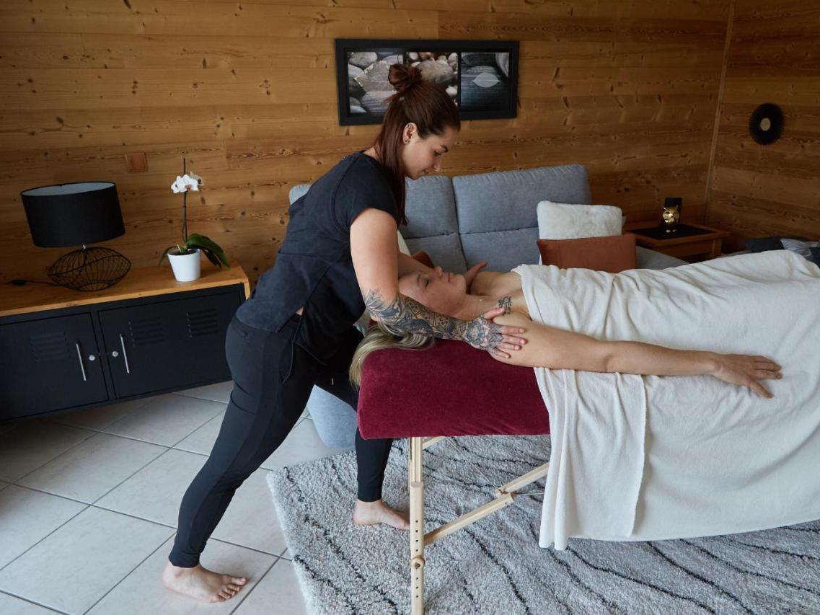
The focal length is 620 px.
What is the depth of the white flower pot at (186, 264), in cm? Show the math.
Opposite edges: (167, 256), (201, 256)
Actual span: about 14.7 cm
Span in the image = 201 - 167 = 34 px
Distance from the camera = focal length * actual span / span in the image = 620 * 14.7 / 34 = 268.1 cm
